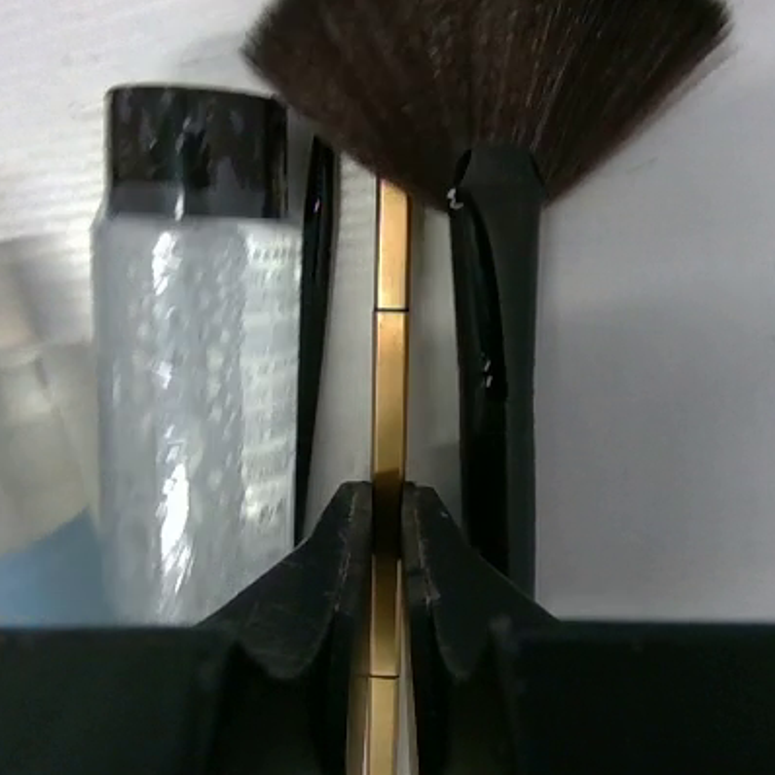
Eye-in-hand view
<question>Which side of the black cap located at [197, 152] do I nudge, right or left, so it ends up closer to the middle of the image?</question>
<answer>left</answer>
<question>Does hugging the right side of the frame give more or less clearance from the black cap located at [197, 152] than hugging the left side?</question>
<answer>more</answer>
